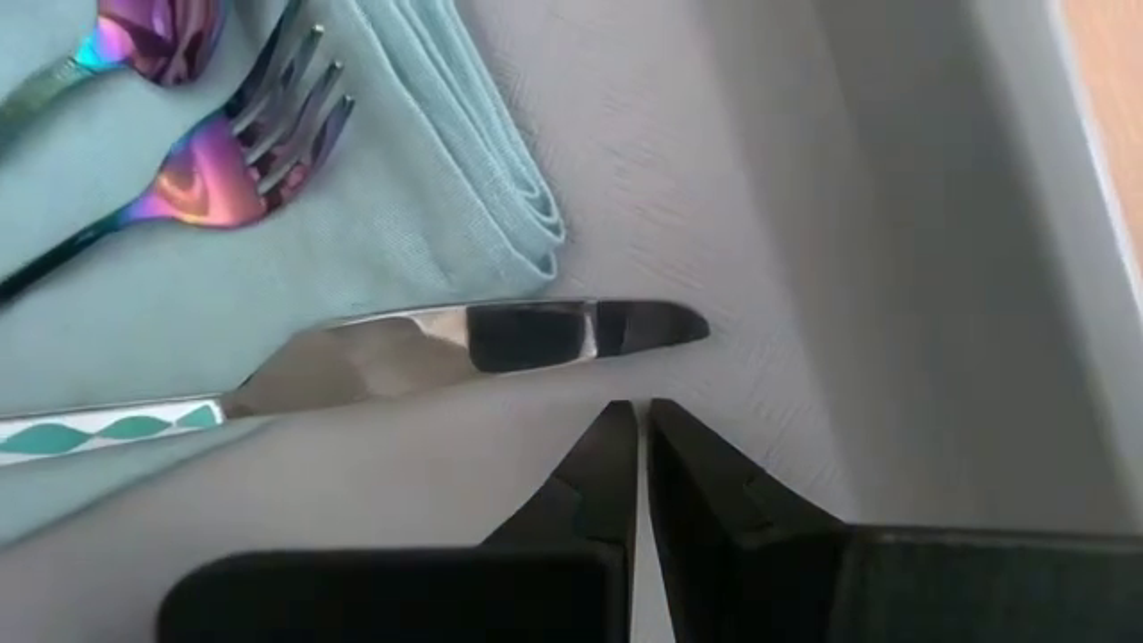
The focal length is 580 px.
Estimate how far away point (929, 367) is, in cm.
9.1
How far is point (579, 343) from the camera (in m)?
0.11
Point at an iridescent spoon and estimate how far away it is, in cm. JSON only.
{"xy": [152, 36], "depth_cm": 11.3}
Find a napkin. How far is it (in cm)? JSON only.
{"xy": [422, 225], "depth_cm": 10.8}
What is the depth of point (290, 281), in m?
0.12
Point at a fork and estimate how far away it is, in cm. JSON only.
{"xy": [247, 158], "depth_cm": 11.6}
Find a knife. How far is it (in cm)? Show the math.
Pixel: (386, 356)
Endpoints: (341, 319), (355, 402)
Size in the image = √((355 - 341)² + (402 - 319)²) = 84 px
Physical size ≈ 1.8 cm
Distance from the camera = focal length × physical size / size in the image = 580 × 1.8 / 84 = 12.4 cm
